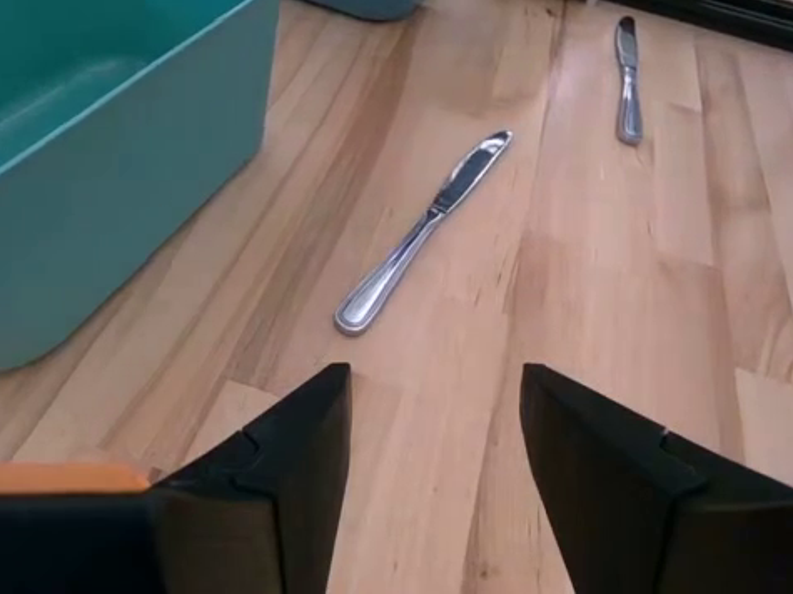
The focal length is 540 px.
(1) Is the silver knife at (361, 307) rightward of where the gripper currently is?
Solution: nope
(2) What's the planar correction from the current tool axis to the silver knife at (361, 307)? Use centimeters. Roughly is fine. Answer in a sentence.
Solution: The sideways and vertical offset from the gripper's axis to the silver knife at (361, 307) is 3 centimetres to the left and 5 centimetres down.
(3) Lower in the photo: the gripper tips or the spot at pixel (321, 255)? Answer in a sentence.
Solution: The gripper tips are lower in the photo.
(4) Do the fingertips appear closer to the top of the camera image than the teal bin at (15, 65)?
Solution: Nope.
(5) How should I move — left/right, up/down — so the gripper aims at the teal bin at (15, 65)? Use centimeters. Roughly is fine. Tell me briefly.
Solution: Approximately 25 centimetres to the left and 8 centimetres up.
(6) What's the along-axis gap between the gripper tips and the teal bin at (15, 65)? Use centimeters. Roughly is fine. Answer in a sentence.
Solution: That'd be 27 centimetres.
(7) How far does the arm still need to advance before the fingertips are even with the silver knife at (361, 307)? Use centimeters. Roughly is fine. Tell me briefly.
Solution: 18 centimetres or so.
